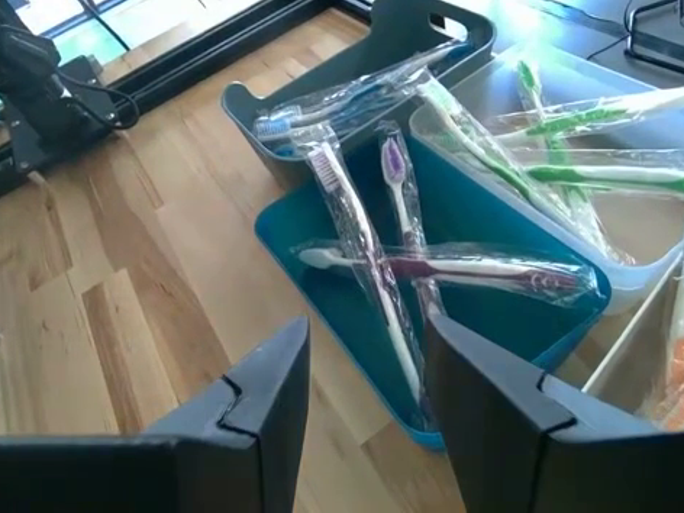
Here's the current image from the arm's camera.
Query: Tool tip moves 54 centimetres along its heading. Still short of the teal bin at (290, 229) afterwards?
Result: no
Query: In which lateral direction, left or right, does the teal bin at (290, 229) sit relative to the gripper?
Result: left
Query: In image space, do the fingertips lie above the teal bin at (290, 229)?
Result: no
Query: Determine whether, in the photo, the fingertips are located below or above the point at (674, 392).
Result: above
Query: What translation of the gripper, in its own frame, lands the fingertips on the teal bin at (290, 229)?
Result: 3.8 centimetres left, 4.5 centimetres down, 21.8 centimetres forward
